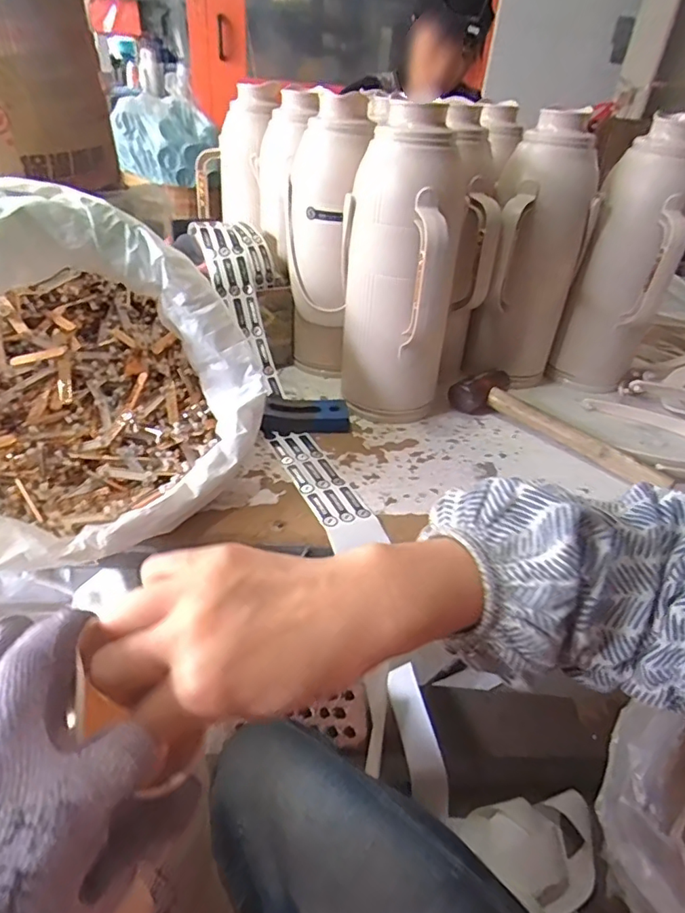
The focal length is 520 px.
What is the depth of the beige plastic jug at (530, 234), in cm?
71.5
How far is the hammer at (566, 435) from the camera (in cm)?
68.5
